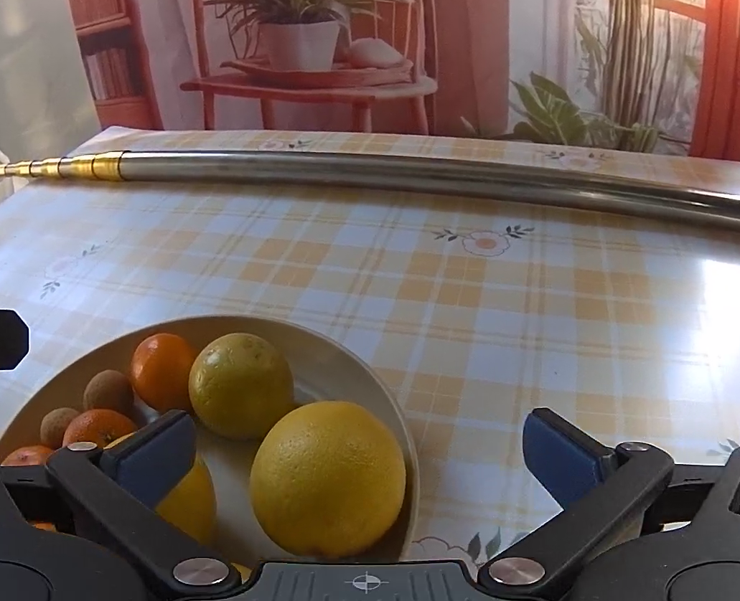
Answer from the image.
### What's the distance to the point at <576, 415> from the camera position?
About 24.8 centimetres

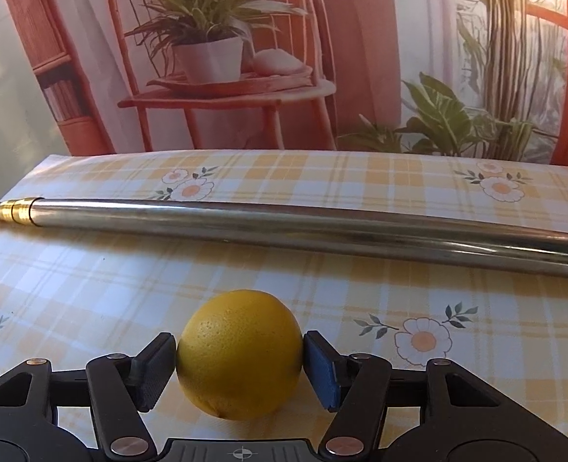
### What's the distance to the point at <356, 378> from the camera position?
About 8.3 centimetres

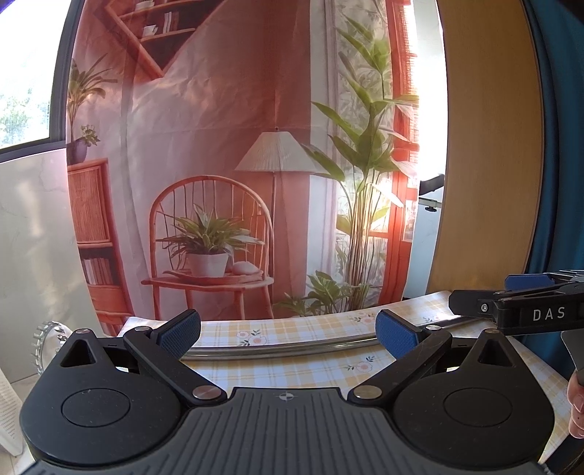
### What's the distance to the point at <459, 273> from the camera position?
About 71.6 centimetres

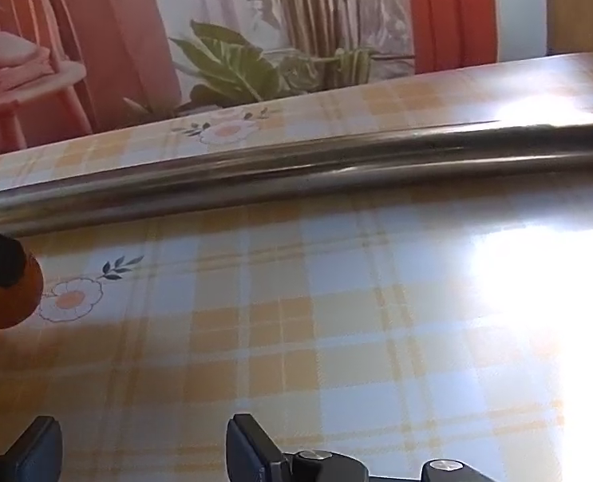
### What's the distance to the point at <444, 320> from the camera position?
About 23.6 centimetres

